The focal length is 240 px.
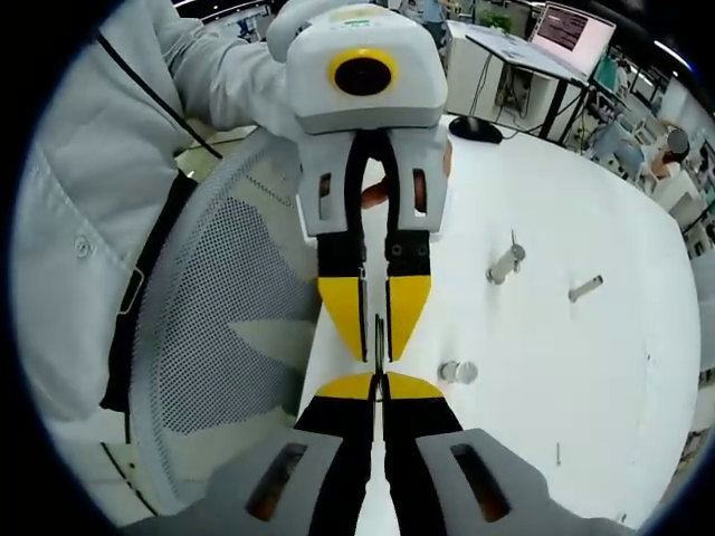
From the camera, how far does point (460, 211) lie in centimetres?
30.8

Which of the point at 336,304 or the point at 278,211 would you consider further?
the point at 278,211

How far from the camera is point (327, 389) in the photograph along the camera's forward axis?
8.6cm

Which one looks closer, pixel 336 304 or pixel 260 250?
pixel 336 304

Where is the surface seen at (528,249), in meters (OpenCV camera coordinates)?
(0.220, -0.029, 0.277)

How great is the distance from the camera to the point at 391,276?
11.4 cm

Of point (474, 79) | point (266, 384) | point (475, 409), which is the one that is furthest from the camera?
point (474, 79)

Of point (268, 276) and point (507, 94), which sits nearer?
point (268, 276)

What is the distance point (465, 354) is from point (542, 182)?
34.0 cm

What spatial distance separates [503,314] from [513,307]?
1.7cm

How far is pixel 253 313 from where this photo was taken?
239 mm

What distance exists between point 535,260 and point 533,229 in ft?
0.176

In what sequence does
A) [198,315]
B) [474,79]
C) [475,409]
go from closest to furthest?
[198,315]
[475,409]
[474,79]

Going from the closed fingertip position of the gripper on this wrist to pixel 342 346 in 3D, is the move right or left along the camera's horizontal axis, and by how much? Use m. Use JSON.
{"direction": "left", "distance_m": 0.035}

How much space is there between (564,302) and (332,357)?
31.1 centimetres

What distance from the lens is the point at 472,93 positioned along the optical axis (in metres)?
1.370

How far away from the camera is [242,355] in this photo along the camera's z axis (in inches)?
8.71

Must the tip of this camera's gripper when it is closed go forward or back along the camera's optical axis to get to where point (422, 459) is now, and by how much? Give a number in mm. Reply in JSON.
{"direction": "back", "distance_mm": 81}

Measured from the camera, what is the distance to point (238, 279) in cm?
22.1

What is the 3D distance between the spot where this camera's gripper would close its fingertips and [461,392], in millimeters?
148

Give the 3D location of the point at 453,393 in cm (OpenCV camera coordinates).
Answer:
(8.8, 13.2, 21.7)

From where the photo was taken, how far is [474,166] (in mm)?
344

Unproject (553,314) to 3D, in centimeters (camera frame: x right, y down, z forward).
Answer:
(23.8, 5.8, 23.7)

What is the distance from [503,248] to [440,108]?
0.789 feet

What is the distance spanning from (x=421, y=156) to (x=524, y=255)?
0.552ft

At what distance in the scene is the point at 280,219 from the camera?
26.2 cm

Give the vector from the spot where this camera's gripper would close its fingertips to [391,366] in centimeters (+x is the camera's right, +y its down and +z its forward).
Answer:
(1.8, 4.1, 11.0)
